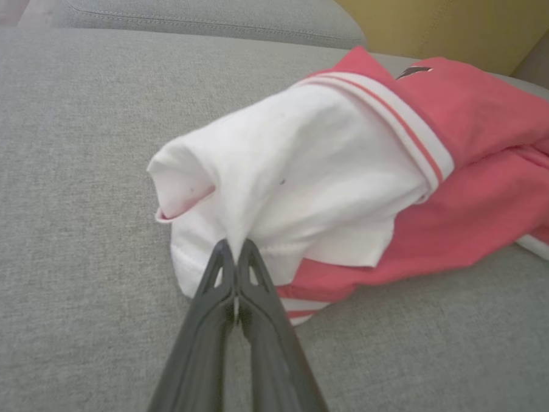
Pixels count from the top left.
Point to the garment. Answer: (283, 173)
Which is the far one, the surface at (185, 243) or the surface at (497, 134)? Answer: The surface at (497, 134).
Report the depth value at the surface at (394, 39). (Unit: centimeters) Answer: 62.4 centimeters.
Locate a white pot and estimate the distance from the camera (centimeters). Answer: I'd need a view that shows the white pot, and this one doesn't.
